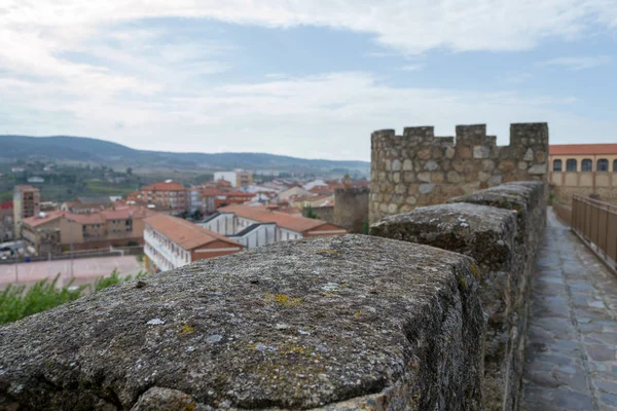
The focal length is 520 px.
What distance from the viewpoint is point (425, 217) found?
2.37 meters

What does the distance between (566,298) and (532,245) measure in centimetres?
65

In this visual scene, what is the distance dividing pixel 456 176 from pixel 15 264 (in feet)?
182

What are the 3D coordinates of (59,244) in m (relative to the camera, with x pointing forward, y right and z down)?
(64.44, -30.84, 4.77)

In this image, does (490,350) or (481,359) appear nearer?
(481,359)

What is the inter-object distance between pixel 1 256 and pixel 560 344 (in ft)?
241

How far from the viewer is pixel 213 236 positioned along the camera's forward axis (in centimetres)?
2908

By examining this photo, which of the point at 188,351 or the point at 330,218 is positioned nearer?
the point at 188,351

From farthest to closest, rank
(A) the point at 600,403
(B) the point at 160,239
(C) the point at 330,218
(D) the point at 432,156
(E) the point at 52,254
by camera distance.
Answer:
1. (E) the point at 52,254
2. (C) the point at 330,218
3. (B) the point at 160,239
4. (D) the point at 432,156
5. (A) the point at 600,403

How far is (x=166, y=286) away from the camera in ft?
4.14

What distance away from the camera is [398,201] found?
848cm

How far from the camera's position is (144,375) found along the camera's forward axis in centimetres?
85

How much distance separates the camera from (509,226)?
2.52m

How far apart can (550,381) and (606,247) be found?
515 centimetres

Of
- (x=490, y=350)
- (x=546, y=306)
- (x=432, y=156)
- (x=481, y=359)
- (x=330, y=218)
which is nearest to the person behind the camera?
(x=481, y=359)

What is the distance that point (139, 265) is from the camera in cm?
5453

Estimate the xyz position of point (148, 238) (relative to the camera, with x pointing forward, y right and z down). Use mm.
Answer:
(41938, -12870, 2690)

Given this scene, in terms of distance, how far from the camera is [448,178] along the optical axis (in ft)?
26.7

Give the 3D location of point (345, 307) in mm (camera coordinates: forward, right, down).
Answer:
(1108, 78, 218)

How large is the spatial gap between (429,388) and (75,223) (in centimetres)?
6942

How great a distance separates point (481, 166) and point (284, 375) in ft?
25.4

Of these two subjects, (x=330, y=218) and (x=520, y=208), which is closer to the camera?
(x=520, y=208)

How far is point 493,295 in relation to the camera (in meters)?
2.20
